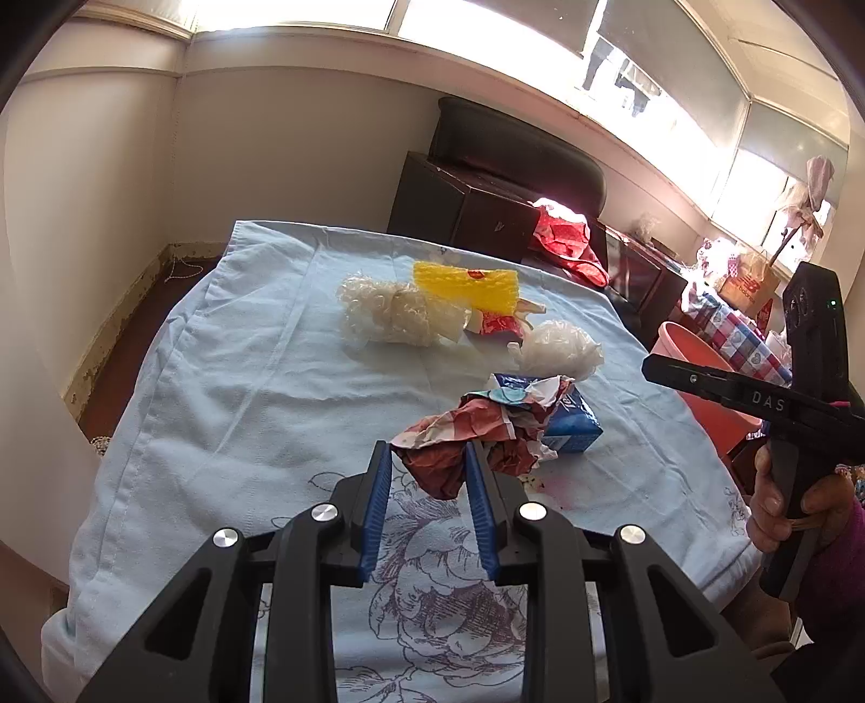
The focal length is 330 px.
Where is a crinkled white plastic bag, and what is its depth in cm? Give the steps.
Location: (383, 311)
Edges: (345, 304), (465, 324)
Apparent size = √((465 − 345)² + (324 − 304)²) = 122 px
Actual size ≈ 9.2 cm
Distance from the camera = focal length × actual size ÷ apparent size = 330 × 9.2 ÷ 122 = 24.9 cm
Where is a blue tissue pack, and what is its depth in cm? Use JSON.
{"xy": [572, 430], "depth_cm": 19.7}
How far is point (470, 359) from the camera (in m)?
0.267
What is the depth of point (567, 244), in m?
1.024
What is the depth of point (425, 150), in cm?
110.1
